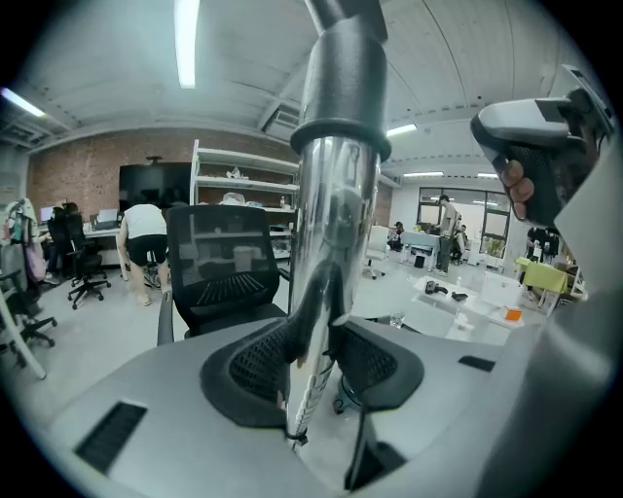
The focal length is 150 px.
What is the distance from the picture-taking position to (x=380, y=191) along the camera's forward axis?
216.10 inches

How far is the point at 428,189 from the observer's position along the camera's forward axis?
523.5 cm

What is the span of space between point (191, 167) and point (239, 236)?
221.9 cm

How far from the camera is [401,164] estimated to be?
4.004 m

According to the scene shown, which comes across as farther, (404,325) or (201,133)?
(201,133)

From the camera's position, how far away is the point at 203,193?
2317mm

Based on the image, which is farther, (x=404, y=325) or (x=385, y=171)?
(x=385, y=171)

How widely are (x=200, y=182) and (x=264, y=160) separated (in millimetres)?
1132

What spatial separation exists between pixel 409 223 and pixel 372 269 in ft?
15.695

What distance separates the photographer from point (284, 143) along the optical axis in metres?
2.930

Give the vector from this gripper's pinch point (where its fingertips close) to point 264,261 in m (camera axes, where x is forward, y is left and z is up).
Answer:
(0.641, 0.248, -0.025)

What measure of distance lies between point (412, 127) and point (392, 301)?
9.030 feet

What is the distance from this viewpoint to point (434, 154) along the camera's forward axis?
2971mm

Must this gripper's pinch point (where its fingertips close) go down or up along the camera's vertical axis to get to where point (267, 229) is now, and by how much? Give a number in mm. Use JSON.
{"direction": "up", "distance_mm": 147}

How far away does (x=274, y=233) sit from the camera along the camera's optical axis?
2.724m

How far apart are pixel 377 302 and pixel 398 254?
354.5 cm

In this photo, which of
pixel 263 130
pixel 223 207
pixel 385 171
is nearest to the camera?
pixel 223 207

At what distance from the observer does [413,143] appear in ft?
9.224

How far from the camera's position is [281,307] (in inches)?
58.90

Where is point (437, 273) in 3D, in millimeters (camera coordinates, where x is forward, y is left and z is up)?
(2902, -3064, -670)

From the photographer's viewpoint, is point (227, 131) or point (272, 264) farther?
point (227, 131)

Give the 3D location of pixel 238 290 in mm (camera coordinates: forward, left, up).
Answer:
(667, 353, -217)

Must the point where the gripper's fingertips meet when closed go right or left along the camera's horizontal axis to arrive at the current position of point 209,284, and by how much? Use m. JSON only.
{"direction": "left", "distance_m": 0.453}

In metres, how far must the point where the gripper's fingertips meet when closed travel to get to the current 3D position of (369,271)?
2.950

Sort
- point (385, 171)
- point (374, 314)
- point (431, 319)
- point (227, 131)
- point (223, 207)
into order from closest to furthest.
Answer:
point (223, 207)
point (431, 319)
point (374, 314)
point (227, 131)
point (385, 171)

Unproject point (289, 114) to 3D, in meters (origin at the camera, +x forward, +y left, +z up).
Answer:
(2.114, 0.370, 2.358)

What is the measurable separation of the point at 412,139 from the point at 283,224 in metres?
3.724
